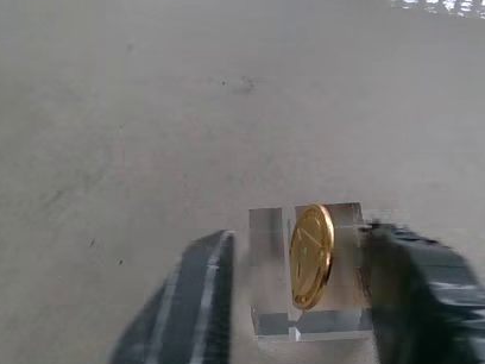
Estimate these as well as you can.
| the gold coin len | 2.2 cm. |
